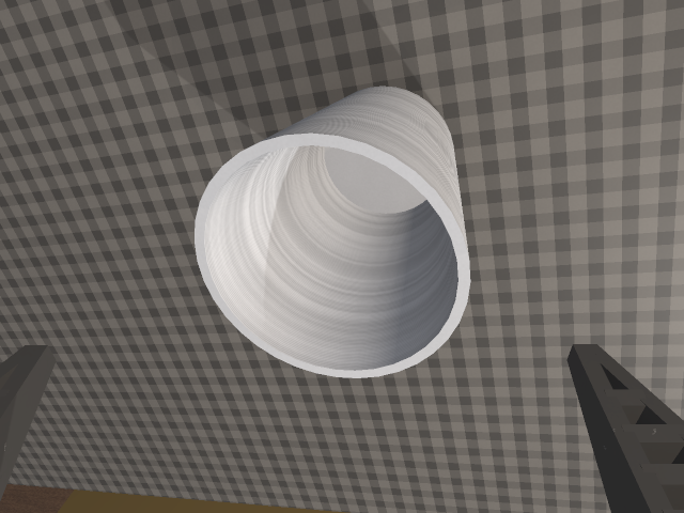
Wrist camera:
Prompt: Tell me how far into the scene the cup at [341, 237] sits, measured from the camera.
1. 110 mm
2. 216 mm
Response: 2

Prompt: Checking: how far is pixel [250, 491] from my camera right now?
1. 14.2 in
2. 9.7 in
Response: 1

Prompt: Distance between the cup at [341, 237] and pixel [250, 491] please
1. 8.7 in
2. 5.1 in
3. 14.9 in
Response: 1

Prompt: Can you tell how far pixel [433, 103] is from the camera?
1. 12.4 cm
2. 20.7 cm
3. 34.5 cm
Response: 2

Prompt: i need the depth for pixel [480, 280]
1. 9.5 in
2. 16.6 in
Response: 1

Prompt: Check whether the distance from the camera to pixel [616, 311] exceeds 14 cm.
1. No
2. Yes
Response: 2

